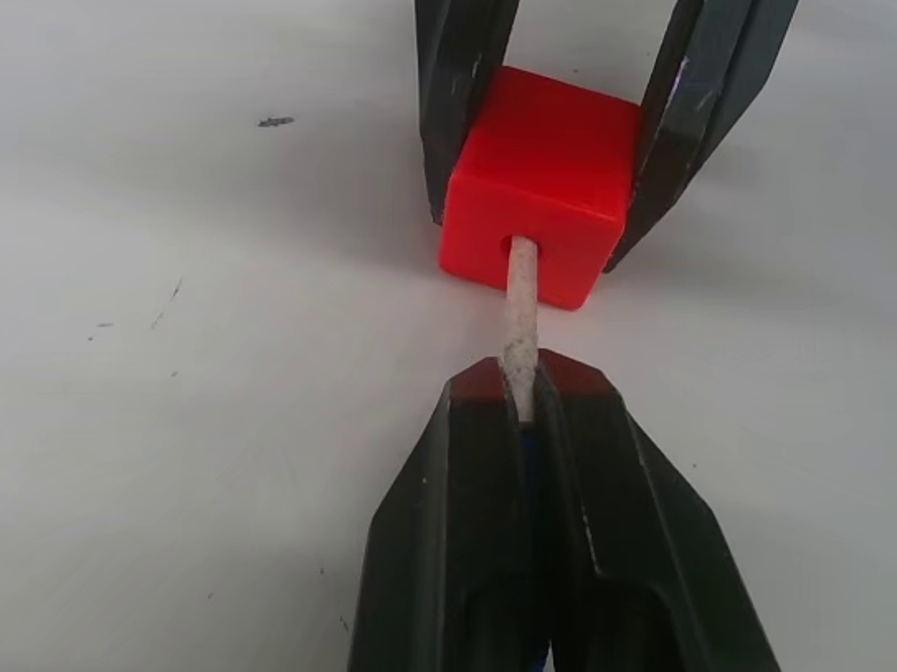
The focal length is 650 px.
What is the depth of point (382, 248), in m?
0.124
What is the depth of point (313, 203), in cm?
12.9
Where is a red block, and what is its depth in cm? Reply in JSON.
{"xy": [541, 189], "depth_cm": 10.2}
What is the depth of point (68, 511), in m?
0.094
